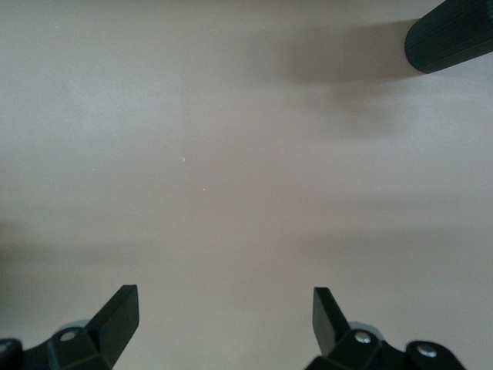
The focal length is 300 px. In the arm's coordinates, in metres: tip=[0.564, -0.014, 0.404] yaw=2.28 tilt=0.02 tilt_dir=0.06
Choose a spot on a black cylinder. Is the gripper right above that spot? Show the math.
Black cylinder: at (454, 34)
Spot straight below the gripper: (243, 190)
Gap right in the picture ≈ 0.281 m
Gap up in the picture ≈ 0.223 m
Picture right, in the arm's axes = (cos(yaw), sin(yaw)) = (cos(2.28), sin(2.28)) = (-0.651, 0.759)
Picture up, in the arm's axes = (-sin(yaw), cos(yaw)) = (-0.759, -0.651)
Move = gap right · picture right + gap up · picture up = 0.281 · (-0.651, 0.759) + 0.223 · (-0.759, -0.651) = (-0.352, 0.068) m
Goal = tip + move = (0.564, -0.014) + (-0.352, 0.068) = (0.212, 0.054) m
Distance to move = √((-0.352)² + 0.068²) = 0.359 m
Lined up (within 0.02 m)? 0.359 ≥ 0.02, so no
